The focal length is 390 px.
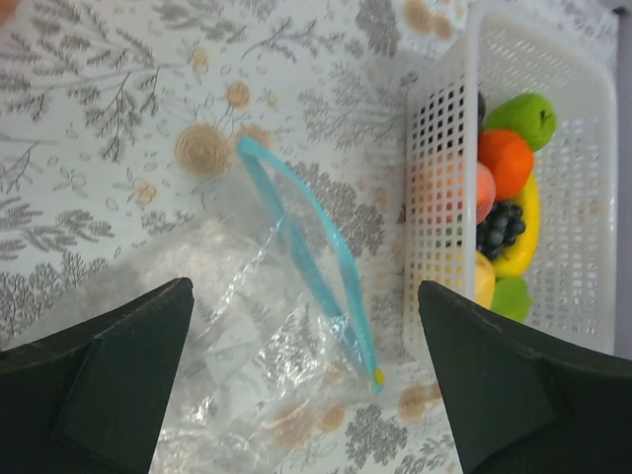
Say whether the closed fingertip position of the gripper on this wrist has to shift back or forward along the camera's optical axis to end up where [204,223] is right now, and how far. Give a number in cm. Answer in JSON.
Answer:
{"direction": "forward", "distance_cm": 14.0}

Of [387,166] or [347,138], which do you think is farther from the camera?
[387,166]

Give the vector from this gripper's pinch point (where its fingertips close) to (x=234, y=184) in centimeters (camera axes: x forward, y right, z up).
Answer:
(15.2, -5.6, 6.2)

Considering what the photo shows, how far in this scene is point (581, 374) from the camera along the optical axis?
61mm

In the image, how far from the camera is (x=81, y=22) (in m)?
0.246

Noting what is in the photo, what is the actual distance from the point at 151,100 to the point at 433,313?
0.783 ft

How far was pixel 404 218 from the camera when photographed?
40.1 centimetres

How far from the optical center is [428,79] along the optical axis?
356 millimetres

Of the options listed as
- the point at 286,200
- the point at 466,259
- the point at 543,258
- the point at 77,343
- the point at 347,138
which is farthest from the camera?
the point at 543,258

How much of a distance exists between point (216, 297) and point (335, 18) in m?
0.271

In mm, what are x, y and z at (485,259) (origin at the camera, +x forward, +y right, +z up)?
(363, 166, -17)

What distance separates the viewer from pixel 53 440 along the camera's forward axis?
0.228 feet

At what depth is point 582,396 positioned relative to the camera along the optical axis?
0.061m

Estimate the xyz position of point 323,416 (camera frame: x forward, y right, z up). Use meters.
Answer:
(0.346, 0.014, -0.158)

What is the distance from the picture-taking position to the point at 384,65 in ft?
1.262

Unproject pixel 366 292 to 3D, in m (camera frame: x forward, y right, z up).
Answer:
(0.373, 0.056, -0.050)

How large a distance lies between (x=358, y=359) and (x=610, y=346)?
0.338 meters

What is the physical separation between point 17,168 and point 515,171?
405 millimetres

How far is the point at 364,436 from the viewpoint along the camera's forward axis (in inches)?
14.67

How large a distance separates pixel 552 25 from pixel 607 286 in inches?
15.09

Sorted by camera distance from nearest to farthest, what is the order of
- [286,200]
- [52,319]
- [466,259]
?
[52,319] → [466,259] → [286,200]

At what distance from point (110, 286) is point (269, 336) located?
12.7cm

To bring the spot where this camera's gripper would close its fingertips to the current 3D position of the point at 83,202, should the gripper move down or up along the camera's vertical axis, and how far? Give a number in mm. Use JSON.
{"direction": "up", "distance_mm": 42}

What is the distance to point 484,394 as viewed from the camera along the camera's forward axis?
9.4 centimetres

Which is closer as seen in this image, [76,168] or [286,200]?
[76,168]

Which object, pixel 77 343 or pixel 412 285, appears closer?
pixel 77 343

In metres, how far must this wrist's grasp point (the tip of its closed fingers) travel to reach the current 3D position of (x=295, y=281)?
0.183
